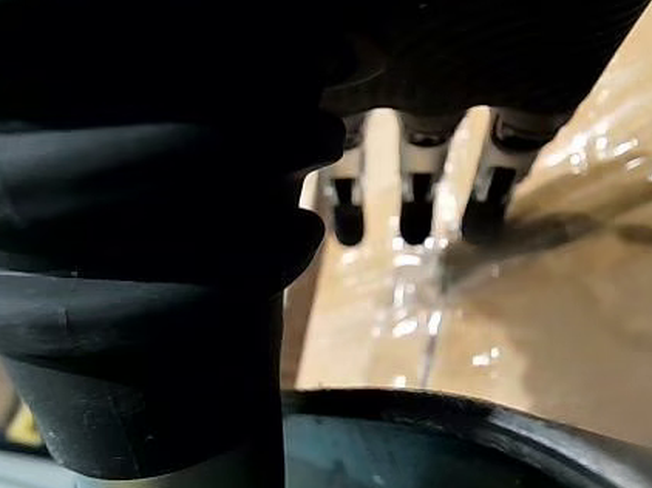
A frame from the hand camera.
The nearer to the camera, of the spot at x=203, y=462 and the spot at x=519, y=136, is the spot at x=203, y=462.
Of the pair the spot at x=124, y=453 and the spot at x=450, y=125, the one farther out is the spot at x=450, y=125.
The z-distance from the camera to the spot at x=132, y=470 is 0.066 m.
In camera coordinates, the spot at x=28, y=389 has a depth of 0.062 m.
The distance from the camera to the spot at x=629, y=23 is 0.082 m.
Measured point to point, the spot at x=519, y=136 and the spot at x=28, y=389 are 0.109 m apart.
